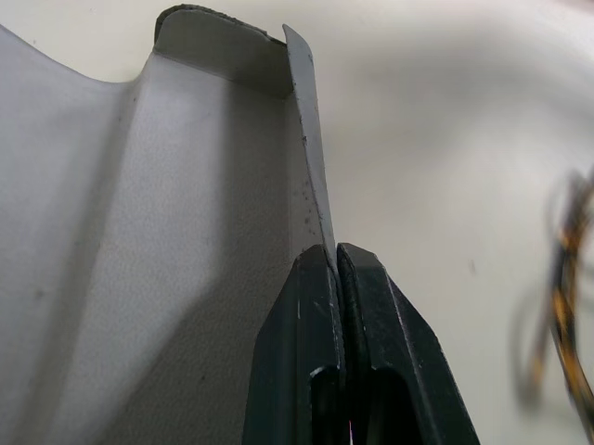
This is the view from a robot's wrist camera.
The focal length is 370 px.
Range to the spot at (216, 60)? Give it in metres.
0.141
Compare the depth of the spot at (69, 133) and the spot at (371, 72). Which is farther?
spot at (371, 72)
For this image, determine the depth of the spot at (75, 352). Give it in metres.
0.081
How much is the distance from the spot at (171, 357) to the spot at (141, 201)? Give it in metres.
0.047
Which is at a greater distance from the camera, the spot at (141, 201) or the spot at (171, 357)?
spot at (141, 201)
depth from camera for the spot at (120, 246)
Give it in metres.
0.098
How far is the spot at (120, 246) from the spot at (371, 72)? Give it in metres.
0.151
